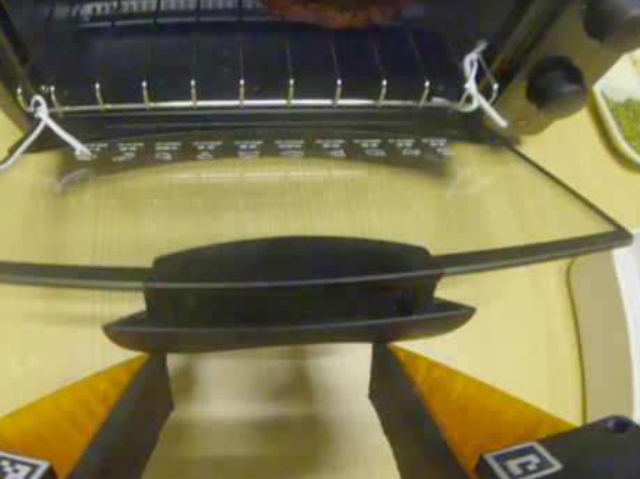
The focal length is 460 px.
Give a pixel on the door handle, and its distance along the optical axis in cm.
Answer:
[285,287], 11.8 cm

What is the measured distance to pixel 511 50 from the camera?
20.4 cm

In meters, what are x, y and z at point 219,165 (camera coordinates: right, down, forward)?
(-0.057, -0.047, 0.243)

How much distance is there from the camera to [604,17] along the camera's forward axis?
0.157 m

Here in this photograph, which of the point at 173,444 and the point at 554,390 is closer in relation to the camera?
the point at 173,444

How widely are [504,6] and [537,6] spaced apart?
23 mm

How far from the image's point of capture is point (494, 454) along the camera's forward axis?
0.275 ft

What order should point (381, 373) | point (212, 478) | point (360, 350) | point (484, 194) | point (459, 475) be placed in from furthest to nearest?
point (484, 194) > point (360, 350) > point (212, 478) > point (381, 373) > point (459, 475)

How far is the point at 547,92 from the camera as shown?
8.02 inches

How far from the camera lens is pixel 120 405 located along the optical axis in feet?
0.359

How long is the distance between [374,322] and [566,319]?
200 mm

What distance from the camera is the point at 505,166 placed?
0.281 metres

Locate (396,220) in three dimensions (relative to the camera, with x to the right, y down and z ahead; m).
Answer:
(0.044, -0.011, 0.250)

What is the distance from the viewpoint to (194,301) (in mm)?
118

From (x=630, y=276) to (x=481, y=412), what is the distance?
7.51 inches

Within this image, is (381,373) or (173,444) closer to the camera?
(381,373)

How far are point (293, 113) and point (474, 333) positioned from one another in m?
0.178

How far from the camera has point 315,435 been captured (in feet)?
0.664
